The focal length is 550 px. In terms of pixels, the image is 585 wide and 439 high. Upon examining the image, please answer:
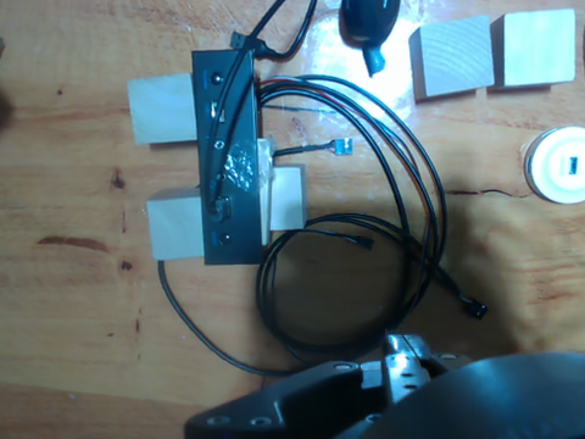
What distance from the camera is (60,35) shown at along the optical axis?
18.15 inches

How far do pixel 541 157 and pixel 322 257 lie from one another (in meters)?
0.193

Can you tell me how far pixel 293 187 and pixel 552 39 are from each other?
8.28 inches

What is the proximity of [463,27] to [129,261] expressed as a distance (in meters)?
0.330

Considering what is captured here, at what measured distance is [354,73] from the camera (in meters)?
0.445

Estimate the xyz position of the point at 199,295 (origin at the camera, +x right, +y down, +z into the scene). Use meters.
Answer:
(-0.082, 0.067, 0.489)

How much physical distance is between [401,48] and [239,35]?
0.130 meters

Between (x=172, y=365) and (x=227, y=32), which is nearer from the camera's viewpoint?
(x=227, y=32)

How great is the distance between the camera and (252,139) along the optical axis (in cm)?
37.8

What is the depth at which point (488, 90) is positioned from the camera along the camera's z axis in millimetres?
438

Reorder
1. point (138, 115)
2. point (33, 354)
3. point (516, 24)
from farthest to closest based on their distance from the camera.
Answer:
point (33, 354) → point (138, 115) → point (516, 24)

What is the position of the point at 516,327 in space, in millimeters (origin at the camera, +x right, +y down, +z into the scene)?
(192, 93, 470)

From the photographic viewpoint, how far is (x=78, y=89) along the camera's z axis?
0.467 m

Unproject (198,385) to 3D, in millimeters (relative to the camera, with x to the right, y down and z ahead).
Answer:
(-85, 151, 503)

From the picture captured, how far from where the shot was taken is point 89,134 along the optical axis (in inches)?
18.58

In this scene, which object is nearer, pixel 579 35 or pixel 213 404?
pixel 579 35

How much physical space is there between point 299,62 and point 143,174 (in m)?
0.162

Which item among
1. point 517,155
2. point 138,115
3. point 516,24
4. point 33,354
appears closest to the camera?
point 516,24

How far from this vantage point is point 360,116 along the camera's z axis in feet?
1.474

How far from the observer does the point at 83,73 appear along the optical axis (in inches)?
18.28

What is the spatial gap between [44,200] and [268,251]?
19.9cm

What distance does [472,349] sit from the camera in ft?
1.561

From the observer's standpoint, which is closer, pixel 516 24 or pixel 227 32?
pixel 516 24
